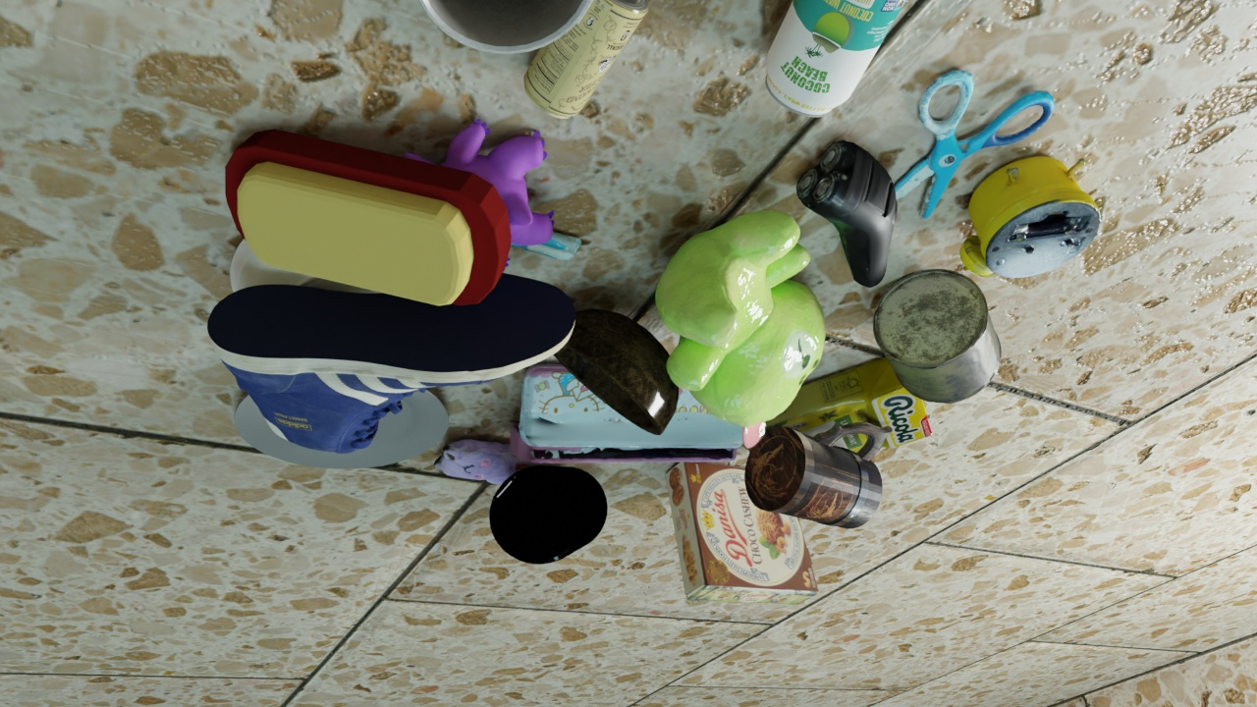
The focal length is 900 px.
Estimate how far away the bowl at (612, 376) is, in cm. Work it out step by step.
Edges: (573, 327), (676, 404)
Physical span ≈ 10.2 cm
Apparent span = √((676 − 573)² + (404 − 327)²) = 129 px
Depth = focal length × physical span ÷ apparent span = 900 × 10.2 ÷ 129 = 71.2 cm
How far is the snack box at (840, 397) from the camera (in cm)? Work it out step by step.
Edges: (769, 424), (899, 381)
Physical span ≈ 13.6 cm
Apparent span = √((899 − 769)² + (424 − 381)²) = 137 px
Depth = focal length × physical span ÷ apparent span = 900 × 13.6 ÷ 137 = 89.3 cm
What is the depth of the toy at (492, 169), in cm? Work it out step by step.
Edges: (523, 134), (523, 246)
Physical span ≈ 7.1 cm
Apparent span = 246 − 134 = 112 px
Depth = focal length × physical span ÷ apparent span = 900 × 7.1 ÷ 112 = 57.1 cm
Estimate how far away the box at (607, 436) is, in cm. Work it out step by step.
Edges: (516, 426), (740, 427)
Physical span ≈ 20.8 cm
Apparent span = √((740 − 516)² + (427 − 426)²) = 224 px
Depth = focal length × physical span ÷ apparent span = 900 × 20.8 ÷ 224 = 83.6 cm
